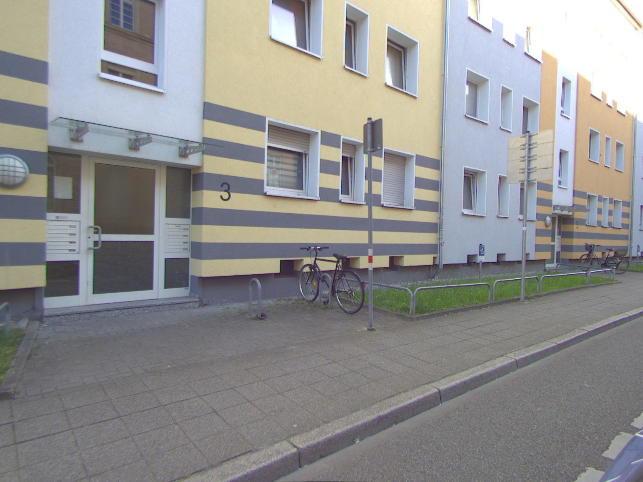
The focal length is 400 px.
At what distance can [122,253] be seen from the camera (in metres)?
6.17

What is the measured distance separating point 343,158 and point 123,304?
5.46m

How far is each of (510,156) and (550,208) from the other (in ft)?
24.6

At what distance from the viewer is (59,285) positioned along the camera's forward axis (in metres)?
5.67

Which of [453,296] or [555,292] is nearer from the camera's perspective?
[453,296]

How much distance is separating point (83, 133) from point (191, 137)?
1522 millimetres

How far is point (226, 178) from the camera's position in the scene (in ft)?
22.2

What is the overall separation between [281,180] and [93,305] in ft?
12.7

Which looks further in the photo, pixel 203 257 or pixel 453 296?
pixel 453 296

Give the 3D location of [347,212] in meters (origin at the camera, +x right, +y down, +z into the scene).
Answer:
(0.56, -0.60, 8.67)

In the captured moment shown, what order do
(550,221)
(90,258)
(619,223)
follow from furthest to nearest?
(619,223) > (550,221) > (90,258)

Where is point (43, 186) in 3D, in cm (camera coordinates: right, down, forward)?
(-355, -67, 515)

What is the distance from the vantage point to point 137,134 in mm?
5783

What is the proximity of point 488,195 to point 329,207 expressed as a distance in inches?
255

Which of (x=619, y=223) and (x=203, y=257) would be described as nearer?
(x=203, y=257)

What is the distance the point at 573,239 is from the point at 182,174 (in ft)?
53.0

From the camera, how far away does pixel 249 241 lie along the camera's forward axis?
7099 mm

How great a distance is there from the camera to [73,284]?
5.77 meters

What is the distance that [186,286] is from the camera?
270 inches

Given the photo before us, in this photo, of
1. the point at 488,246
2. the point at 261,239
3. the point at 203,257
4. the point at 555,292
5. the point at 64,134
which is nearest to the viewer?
the point at 64,134

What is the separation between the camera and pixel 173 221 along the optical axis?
669cm

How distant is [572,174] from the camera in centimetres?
1607

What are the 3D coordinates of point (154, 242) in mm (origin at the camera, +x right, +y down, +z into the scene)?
(-2664, 18, 6433)
